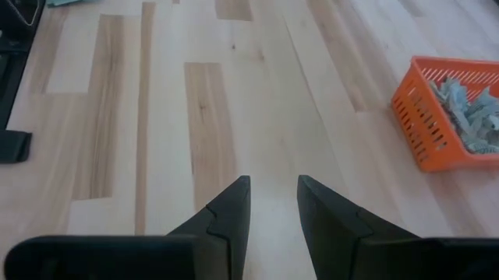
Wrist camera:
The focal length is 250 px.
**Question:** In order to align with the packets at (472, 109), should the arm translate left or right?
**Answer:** Right.

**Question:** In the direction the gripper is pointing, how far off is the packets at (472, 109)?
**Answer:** 142 millimetres.

